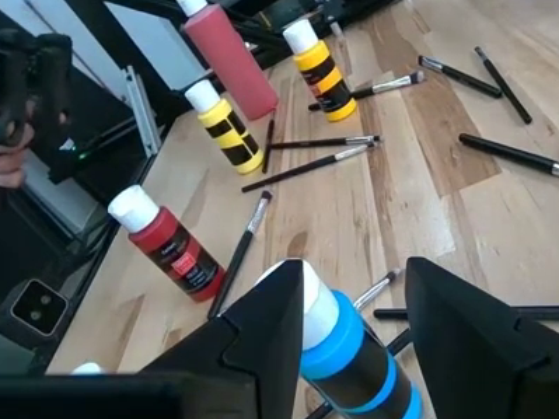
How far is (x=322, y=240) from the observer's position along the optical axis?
337 millimetres

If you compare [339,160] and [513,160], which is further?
[339,160]

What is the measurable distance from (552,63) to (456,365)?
349mm

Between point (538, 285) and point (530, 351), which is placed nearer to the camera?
point (530, 351)

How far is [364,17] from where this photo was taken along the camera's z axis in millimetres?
654

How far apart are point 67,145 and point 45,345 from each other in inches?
21.08

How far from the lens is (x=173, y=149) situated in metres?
0.676

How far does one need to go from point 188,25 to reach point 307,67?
0.172 meters

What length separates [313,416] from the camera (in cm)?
23.2

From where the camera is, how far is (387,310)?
25.4cm

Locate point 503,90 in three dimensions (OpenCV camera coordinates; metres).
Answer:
(0.177, -0.094, 0.341)

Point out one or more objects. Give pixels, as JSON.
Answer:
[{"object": "blue bottle", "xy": [345, 359]}]

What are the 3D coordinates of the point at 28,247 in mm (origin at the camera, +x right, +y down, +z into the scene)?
(-1427, 214, 2722)

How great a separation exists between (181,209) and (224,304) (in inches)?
7.53

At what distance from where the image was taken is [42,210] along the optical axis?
109.43 inches

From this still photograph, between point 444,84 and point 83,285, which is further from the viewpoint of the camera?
point 83,285

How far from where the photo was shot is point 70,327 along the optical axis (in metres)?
0.454

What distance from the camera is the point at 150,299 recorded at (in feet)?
1.343
